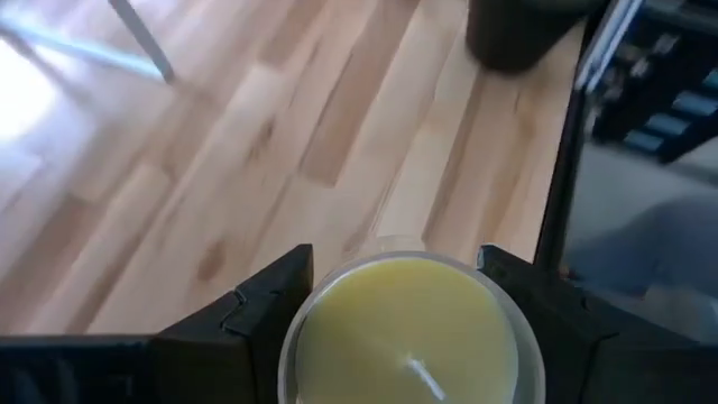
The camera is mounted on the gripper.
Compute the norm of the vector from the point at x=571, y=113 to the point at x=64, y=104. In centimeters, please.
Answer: Looks like 51.0 centimeters.
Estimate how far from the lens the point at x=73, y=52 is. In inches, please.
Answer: Somewhere near 15.0 inches.
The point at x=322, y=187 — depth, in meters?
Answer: The camera is 0.331 meters from the point at x=322, y=187.
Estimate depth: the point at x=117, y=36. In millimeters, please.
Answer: It's 389 millimeters away.
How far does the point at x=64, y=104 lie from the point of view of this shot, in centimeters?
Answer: Estimated at 35.8 centimeters.
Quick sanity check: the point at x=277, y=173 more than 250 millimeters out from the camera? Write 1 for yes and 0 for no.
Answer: 1
